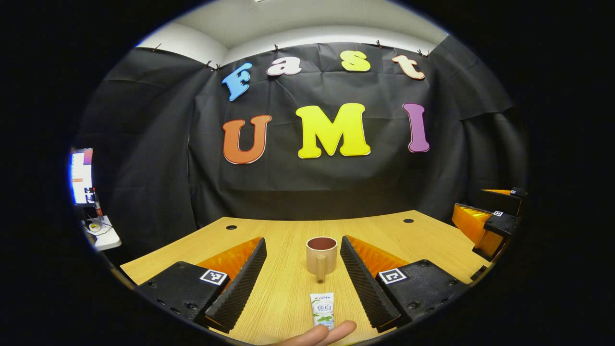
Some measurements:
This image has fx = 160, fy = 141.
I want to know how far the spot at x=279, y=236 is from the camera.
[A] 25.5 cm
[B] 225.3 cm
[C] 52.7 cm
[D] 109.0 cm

C

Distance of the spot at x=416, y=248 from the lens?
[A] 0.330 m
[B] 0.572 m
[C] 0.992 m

A

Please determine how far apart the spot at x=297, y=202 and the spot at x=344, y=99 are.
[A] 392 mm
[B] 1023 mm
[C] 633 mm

C

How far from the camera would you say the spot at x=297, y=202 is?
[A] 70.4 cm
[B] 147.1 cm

A

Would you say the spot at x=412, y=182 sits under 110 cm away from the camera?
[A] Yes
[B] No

A

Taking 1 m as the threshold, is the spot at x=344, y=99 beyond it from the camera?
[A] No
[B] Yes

A

